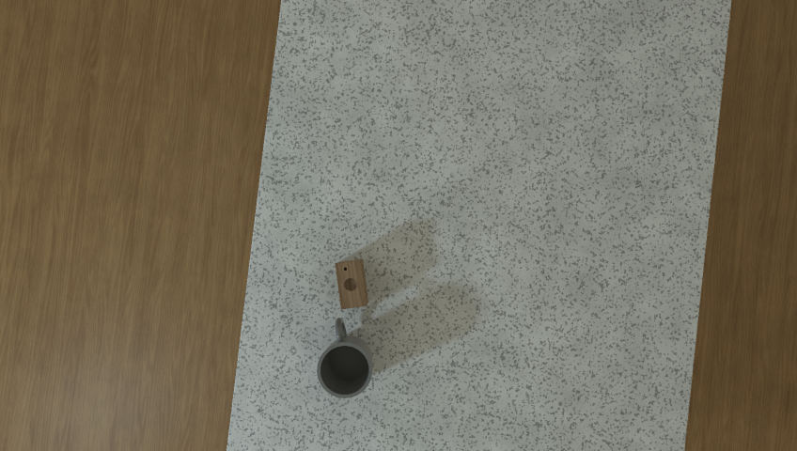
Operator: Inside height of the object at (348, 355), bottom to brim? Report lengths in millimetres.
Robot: 89
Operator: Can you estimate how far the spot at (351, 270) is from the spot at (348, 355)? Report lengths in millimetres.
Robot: 149
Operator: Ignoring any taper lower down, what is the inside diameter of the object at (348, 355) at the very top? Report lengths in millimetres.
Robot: 70
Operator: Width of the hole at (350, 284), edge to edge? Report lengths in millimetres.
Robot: 19
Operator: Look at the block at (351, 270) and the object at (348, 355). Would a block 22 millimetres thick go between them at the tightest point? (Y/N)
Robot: N.
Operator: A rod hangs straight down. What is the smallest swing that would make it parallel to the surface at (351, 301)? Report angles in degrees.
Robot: 90
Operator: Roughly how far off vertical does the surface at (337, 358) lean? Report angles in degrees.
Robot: 90
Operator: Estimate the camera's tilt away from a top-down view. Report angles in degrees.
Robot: 1
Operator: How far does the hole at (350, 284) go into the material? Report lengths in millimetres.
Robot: 7
